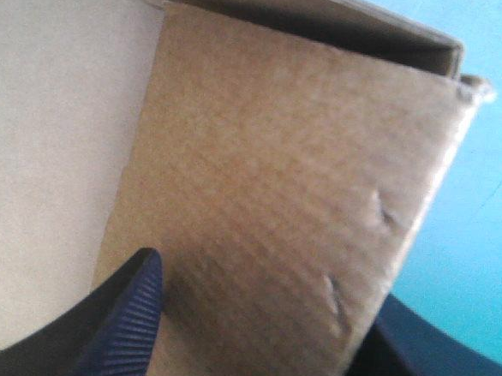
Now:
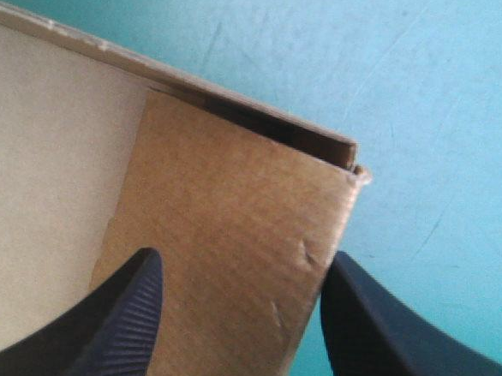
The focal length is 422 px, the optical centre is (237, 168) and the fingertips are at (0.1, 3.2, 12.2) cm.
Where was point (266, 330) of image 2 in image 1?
[316, 315]
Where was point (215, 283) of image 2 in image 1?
[246, 248]
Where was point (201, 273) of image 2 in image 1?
[229, 234]
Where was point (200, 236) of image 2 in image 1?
[228, 186]
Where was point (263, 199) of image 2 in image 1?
[317, 132]
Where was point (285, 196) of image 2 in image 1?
[352, 126]
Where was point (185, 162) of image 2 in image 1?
[211, 90]
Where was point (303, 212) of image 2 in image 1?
[380, 149]
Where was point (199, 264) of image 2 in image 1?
[226, 222]
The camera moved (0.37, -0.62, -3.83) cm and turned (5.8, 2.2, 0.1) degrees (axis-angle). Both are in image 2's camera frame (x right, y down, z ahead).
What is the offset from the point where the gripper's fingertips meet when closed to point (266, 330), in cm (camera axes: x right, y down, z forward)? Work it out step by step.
Same point in image 1: (316, 315)
Lens distortion: small
With the camera's turn undone = (316, 315) rotated by (-5.8, -2.2, -0.1) degrees = (303, 364)
Parallax in x = 303 - 266 = 37 px
Pixels from centre = 303 - 237 = 66 px
Depth = (focal length * move right - pixels from centre * move ahead) / parallax = (422 * 0.37 - 66 * (-3.83)) / 37 = (156.14 - (-252.78)) / 37 = 408.92 / 37 = 11.1 cm
Right of the camera = (x - centre x) * depth / focal length = (266 - 237) * 11.1 / 422 = 0.8 cm
Down from the camera = (y - centre y) * depth / focal length = (330 - 168) * 11.1 / 422 = 4.3 cm
From the fingertips = (right, down, depth) - fingertips = (0.8, 4.3, 11.1) - (0.1, 3.2, 12.2) = (0.7, 1.1, -1.1) cm
If I closed now, would that point be between the fingertips? yes
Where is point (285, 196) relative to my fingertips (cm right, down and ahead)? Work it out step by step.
Same point in image 1: (352, 126)
Lens distortion: small
With the camera's turn undone = (352, 126) rotated by (-5.8, -2.2, -0.1) degrees = (334, 169)
Parallax in x = 334 - 285 = 49 px
Pixels from centre = 334 - 237 = 97 px
Depth = (focal length * move right - pixels from centre * move ahead) / parallax = (422 * 0.37 - 97 * (-3.83)) / 49 = (156.14 - (-371.51)) / 49 = 527.65 / 49 = 10.8 cm
Right of the camera = (x - centre x) * depth / focal length = (285 - 237) * 10.8 / 422 = 1.2 cm
Down from the camera = (y - centre y) * depth / focal length = (196 - 168) * 10.8 / 422 = 0.7 cm
From the fingertips = (right, down, depth) - fingertips = (1.2, 0.7, 10.8) - (0.1, 3.2, 12.2) = (1.1, -2.5, -1.4) cm
If I closed now, would that point be between the fingertips? no
